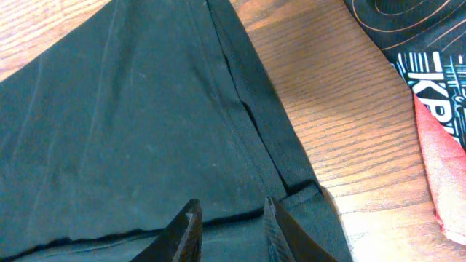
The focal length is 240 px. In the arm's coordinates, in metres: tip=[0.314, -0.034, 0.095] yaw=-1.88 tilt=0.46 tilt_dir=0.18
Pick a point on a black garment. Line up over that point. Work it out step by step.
Black garment: pixel (415, 28)
Spot straight below the gripper: (260, 168)
Offset right in the image ≈ 0.102 m
Offset up in the image ≈ 0.100 m
Image right, in the arm's axes = (cos(yaw), sin(yaw)) = (cos(-1.88), sin(-1.88)) = (-0.304, -0.953)
Image up, in the arm's axes = (-sin(yaw), cos(yaw)) = (0.953, -0.304)
Move = offset right × image right + offset up × image up = 0.102 × (-0.304, -0.953) + 0.100 × (0.953, -0.304) = (0.064, -0.128) m
New position = tip + move = (0.314, -0.034) + (0.064, -0.128) = (0.378, -0.162) m
Length of the move = √(0.064² + (-0.128)²) = 0.143 m
Lined up before the move (within 0.02 m)? 0.143 ≥ 0.02, so no
